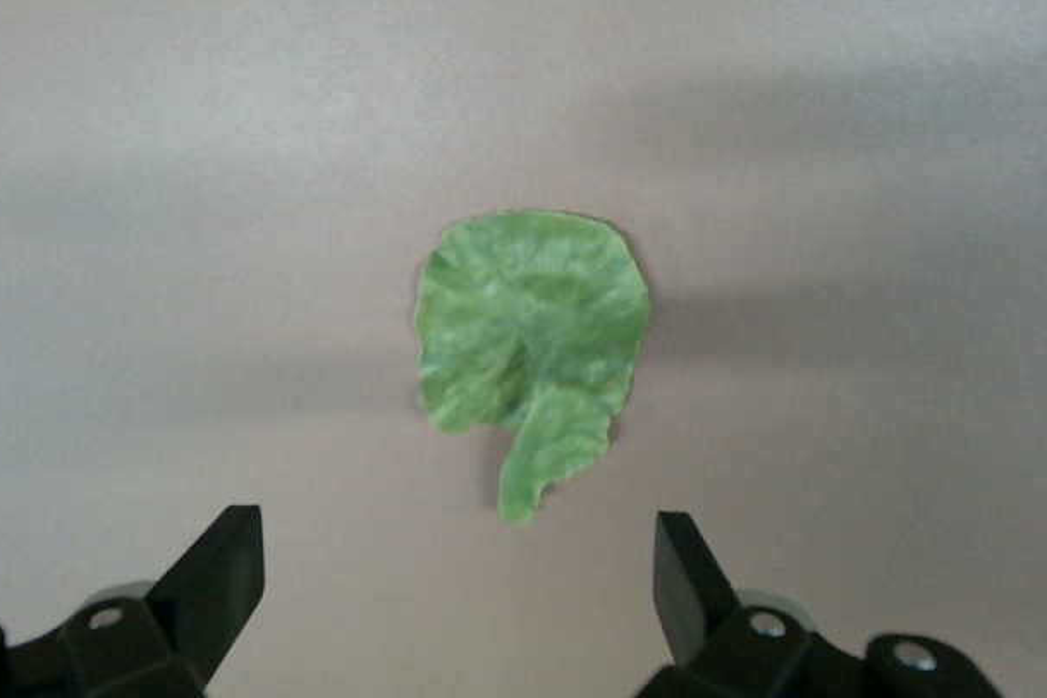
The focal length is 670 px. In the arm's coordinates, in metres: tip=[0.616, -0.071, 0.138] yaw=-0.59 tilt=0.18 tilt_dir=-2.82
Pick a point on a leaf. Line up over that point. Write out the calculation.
Leaf: at (533, 306)
Going straight down, the gripper lands at: (513, 359)
Error right in the image ≈ 0.009 m
Error up in the image ≈ 0.026 m
Image right, in the arm's axes = (cos(yaw), sin(yaw)) = (cos(-0.59), sin(-0.59)) = (0.831, -0.556)
Image up, in the arm's axes = (-sin(yaw), cos(yaw)) = (0.556, 0.831)
Move = error right × image right + error up × image up = 0.009 × (0.831, -0.556) + 0.026 × (0.556, 0.831) = (0.022, 0.017) m
Goal = tip + move = (0.616, -0.071) + (0.022, 0.017) = (0.638, -0.054) m
Length of the move = √(0.022² + 0.017²) = 0.028 m
Lined up already (within 0.02 m)? 0.028 ≥ 0.02, so no
